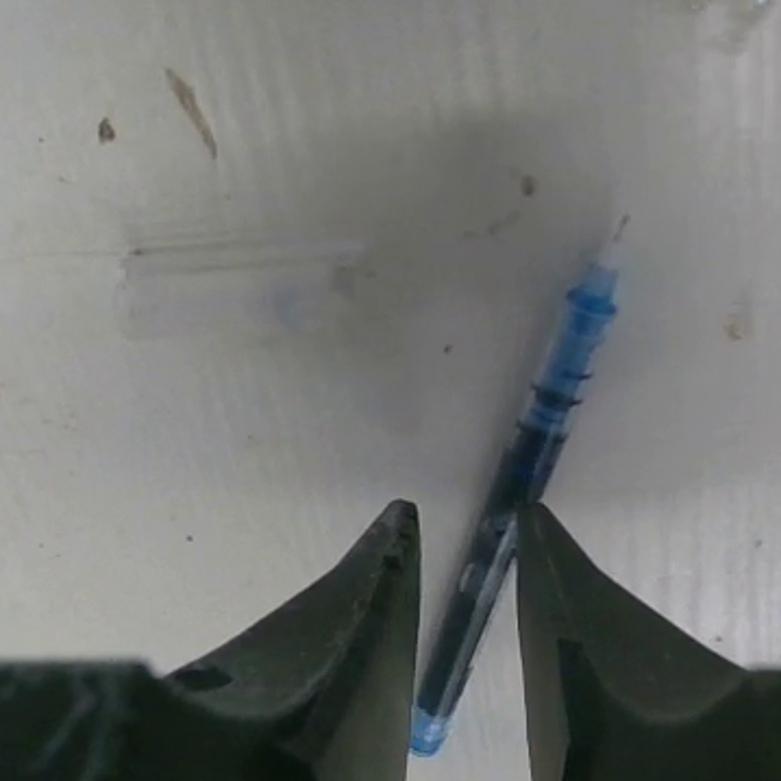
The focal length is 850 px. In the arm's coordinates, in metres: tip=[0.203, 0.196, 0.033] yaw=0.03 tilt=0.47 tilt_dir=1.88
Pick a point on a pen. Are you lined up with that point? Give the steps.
Pen: at (534, 449)
Where the gripper would land: (481, 482)
Gap right in the image ~ 0.010 m
Gap up in the image ~ 0.010 m
Image right, in the arm's axes = (cos(yaw), sin(yaw)) = (cos(0.03), sin(0.03)) = (1.000, 0.030)
Image up, in the arm's axes = (-sin(yaw), cos(yaw)) = (-0.030, 1.000)
Move = gap right * image right + gap up * image up = 0.010 * (1.000, 0.030) + 0.010 * (-0.030, 1.000) = (0.010, 0.010) m
Goal = tip + move = (0.203, 0.196) + (0.010, 0.010) = (0.213, 0.206) m
Distance to move = sqrt(0.010**2 + 0.010**2) = 0.014 m
Lined up (within 0.02 m)? 0.014 < 0.02, so yes
